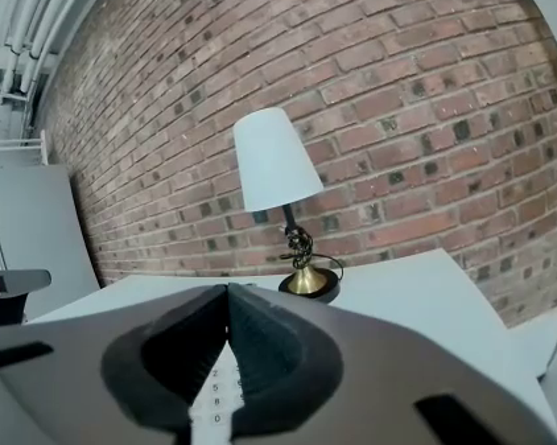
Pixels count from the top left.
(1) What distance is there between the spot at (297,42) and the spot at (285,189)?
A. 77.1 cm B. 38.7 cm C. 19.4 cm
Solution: B
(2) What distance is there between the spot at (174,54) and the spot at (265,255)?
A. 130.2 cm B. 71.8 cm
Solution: B
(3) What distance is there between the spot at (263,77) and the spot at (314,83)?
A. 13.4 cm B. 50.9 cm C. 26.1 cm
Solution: A
